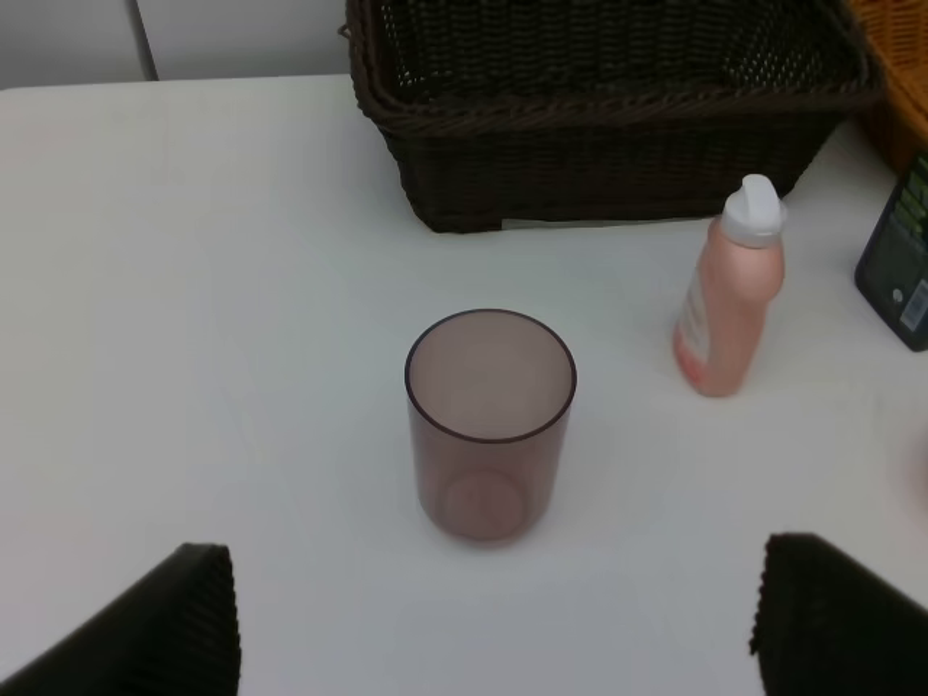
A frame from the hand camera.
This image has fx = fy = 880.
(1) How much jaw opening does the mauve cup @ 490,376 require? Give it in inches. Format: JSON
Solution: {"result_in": 2.5}
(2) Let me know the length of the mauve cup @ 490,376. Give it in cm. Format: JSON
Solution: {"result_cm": 10.5}
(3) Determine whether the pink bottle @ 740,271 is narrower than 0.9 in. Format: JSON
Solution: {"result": false}
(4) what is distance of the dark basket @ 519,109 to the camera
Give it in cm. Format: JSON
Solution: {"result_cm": 46.8}
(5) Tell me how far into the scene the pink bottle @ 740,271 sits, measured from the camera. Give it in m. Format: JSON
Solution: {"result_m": 0.413}
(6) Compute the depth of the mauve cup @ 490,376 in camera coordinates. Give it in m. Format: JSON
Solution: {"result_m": 0.400}
